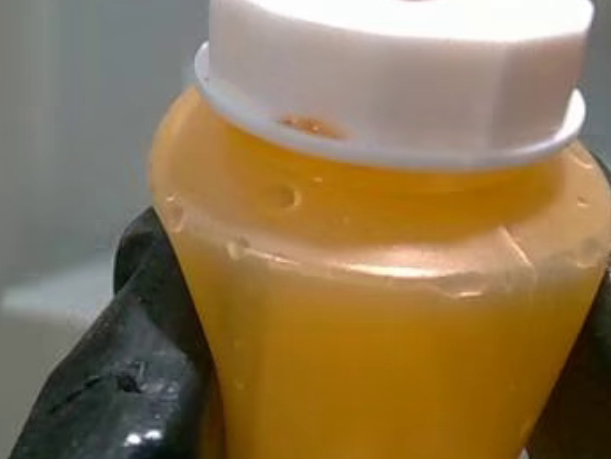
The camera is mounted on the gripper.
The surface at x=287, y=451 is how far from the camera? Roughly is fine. 7 cm.
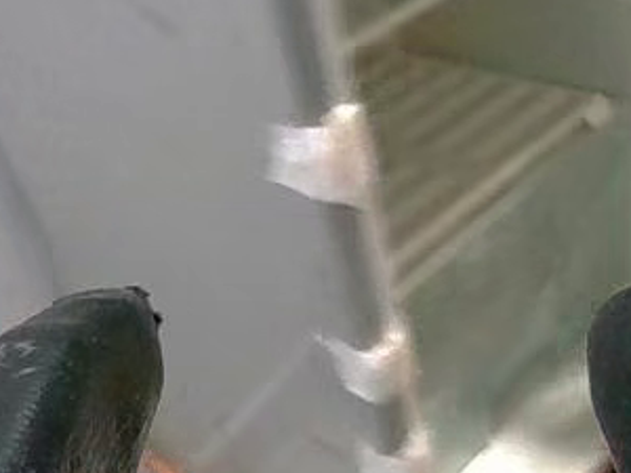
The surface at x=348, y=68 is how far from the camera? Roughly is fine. 36 cm.
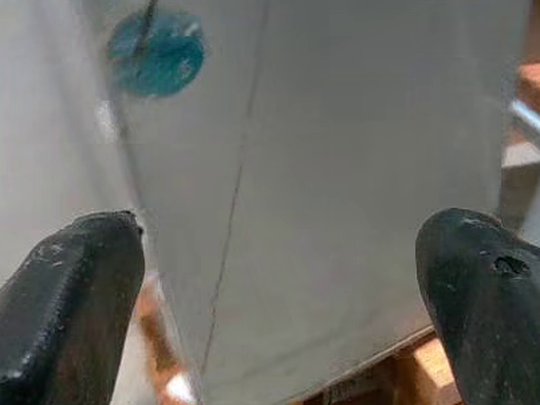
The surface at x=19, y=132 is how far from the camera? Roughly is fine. 88 cm.
